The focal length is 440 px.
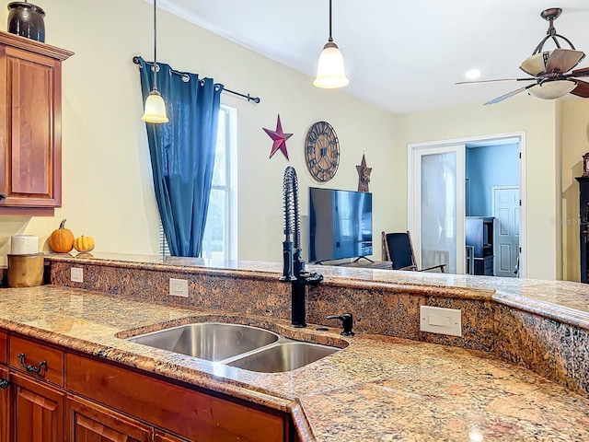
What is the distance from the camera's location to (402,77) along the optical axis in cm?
472

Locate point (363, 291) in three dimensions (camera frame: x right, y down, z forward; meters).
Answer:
(0.23, 0.23, 1.44)

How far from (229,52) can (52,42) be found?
1.51m

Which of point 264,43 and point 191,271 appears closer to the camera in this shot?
point 191,271

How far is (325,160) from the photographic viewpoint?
4887 millimetres

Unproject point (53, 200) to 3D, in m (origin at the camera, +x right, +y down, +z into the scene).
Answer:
(-1.29, -0.11, 2.35)

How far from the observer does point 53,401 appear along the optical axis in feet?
4.85

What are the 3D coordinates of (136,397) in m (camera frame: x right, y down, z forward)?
(-0.44, 0.49, 1.23)

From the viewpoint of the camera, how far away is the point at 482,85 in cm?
493

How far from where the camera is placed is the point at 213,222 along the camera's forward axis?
12.1ft

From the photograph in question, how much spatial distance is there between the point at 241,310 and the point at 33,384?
2.53ft

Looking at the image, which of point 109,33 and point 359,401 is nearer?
point 359,401

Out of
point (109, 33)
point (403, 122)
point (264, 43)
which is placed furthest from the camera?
point (403, 122)

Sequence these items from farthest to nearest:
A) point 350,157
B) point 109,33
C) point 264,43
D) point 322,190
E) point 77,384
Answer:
1. point 350,157
2. point 322,190
3. point 264,43
4. point 109,33
5. point 77,384

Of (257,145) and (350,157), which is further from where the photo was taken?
(350,157)

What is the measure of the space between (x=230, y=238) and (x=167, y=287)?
1.82 m

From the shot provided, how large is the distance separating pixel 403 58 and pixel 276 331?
11.2 ft

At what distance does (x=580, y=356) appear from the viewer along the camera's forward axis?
919 millimetres

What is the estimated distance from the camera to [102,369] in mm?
1318

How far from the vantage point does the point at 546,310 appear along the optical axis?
102 centimetres

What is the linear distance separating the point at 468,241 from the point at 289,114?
4413 millimetres

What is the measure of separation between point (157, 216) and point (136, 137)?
0.57 m

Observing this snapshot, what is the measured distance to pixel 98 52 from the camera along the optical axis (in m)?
2.77
